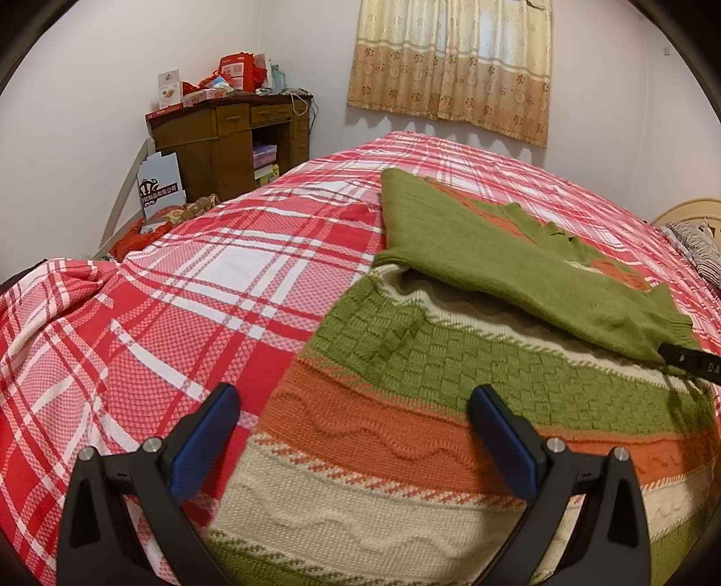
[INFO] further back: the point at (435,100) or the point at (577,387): point at (435,100)
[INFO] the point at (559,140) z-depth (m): 1.317
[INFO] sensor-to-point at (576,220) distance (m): 0.374
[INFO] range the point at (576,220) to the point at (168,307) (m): 0.609
